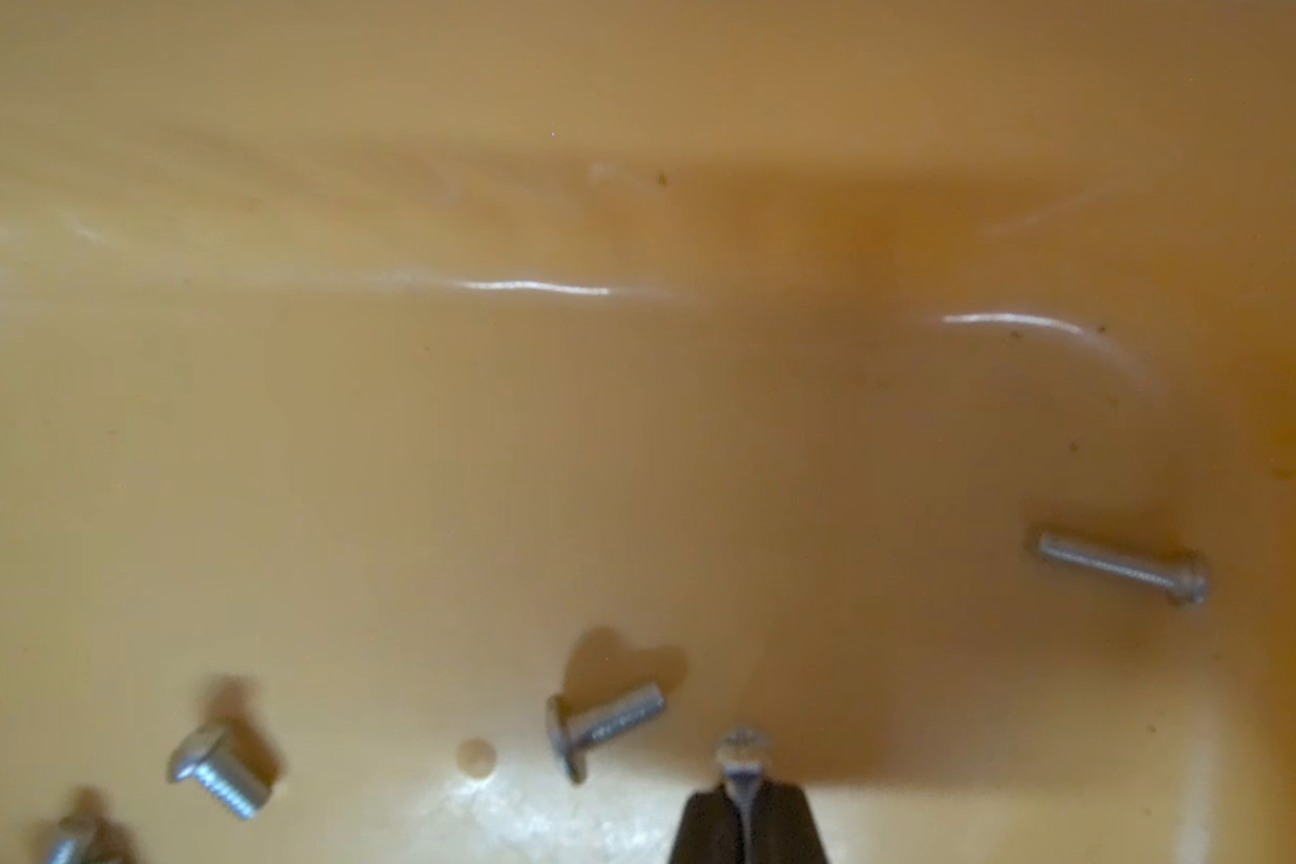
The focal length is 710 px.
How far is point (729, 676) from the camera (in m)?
0.104
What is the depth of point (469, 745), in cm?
10.6
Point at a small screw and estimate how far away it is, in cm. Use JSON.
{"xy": [202, 758], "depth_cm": 10.5}
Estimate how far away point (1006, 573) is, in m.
0.100
